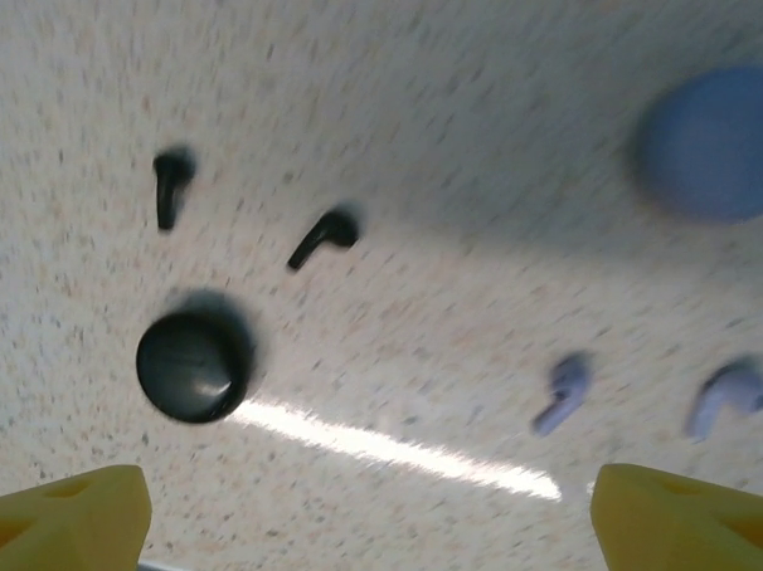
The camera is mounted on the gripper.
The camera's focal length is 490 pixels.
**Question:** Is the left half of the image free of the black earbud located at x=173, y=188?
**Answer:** No.

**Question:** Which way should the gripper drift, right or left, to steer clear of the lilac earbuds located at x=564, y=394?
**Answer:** Left.

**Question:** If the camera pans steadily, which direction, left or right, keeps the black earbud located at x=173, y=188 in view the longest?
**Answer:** Left.

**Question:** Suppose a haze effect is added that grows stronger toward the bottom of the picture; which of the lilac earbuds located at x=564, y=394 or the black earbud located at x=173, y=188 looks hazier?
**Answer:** The lilac earbuds.

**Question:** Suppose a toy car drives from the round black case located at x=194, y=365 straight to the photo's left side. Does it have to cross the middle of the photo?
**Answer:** No.

